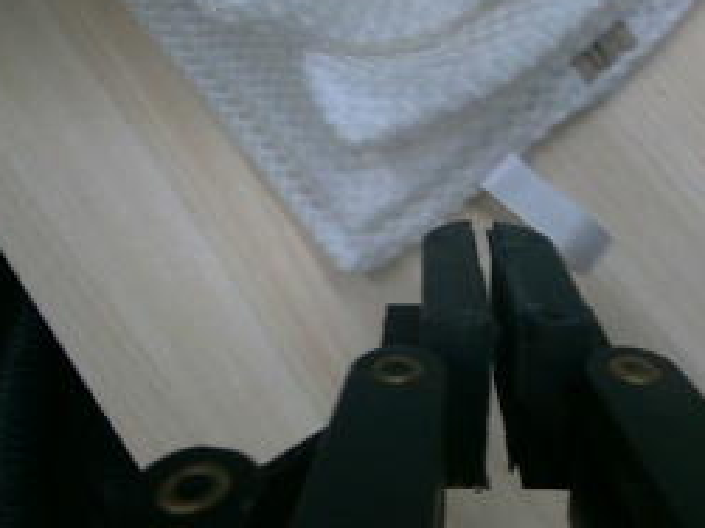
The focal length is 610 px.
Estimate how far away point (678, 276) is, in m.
0.14
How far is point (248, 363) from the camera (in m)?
0.14
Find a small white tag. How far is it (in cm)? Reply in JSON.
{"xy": [518, 186], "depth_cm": 14.0}
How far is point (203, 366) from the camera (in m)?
0.14
